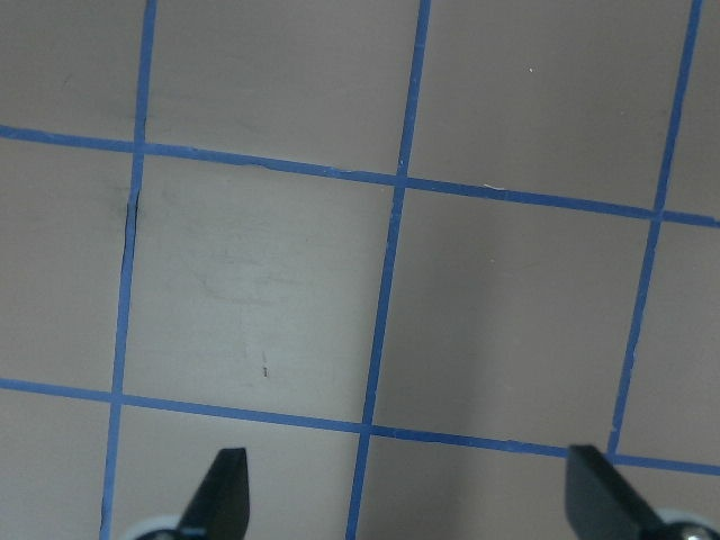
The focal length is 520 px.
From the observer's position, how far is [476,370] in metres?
0.496

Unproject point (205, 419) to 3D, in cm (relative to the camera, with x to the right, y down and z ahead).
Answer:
(-15.3, 14.4, 50.0)

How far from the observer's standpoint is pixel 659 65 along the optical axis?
18.42 inches

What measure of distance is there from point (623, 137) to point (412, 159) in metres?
0.194

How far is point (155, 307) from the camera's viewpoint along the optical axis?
48.8cm

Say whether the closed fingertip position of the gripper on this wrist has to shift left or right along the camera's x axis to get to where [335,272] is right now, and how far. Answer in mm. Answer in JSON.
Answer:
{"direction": "left", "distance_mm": 39}

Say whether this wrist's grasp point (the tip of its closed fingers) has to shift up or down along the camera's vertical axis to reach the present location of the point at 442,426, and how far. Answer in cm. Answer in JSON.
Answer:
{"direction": "down", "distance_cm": 9.4}

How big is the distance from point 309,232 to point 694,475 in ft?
1.455

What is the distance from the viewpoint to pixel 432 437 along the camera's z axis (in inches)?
19.78

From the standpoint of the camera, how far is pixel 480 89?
18.48 inches

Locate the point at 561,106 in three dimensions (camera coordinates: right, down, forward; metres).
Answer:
(0.178, -0.148, 0.471)

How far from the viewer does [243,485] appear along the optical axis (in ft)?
0.464

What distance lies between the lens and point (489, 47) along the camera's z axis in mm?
466

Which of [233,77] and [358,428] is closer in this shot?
[233,77]

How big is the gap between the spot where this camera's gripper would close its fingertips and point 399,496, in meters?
0.385

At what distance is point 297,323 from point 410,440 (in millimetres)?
157

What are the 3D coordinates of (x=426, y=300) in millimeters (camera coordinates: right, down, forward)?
(58, 30, 489)

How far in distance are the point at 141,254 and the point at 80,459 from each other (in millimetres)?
211

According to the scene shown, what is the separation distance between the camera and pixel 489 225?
1.581 ft

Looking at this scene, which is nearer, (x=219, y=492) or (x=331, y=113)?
(x=219, y=492)

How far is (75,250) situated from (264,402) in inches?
8.90

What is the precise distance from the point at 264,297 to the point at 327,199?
10.9 centimetres

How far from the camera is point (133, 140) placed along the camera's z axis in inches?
18.62

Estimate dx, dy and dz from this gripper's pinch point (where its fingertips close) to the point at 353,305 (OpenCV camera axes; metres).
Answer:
(-0.022, -0.024, 0.329)
